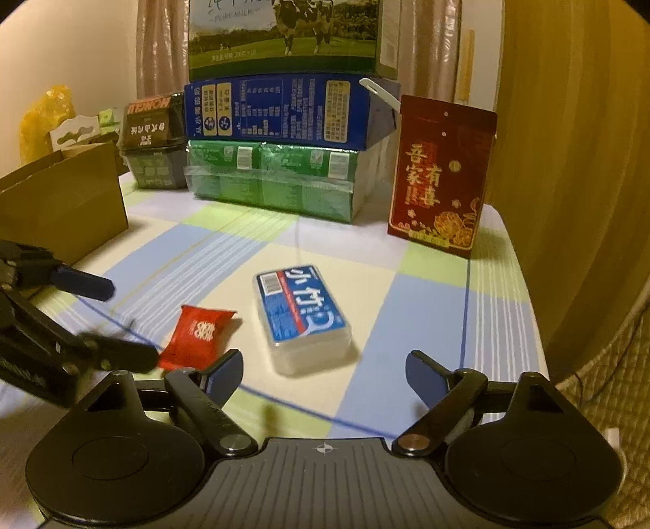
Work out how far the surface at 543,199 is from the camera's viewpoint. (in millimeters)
About 438 mm
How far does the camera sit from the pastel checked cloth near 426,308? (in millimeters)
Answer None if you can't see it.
About 258 mm
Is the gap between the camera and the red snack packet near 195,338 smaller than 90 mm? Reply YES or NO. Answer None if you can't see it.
NO
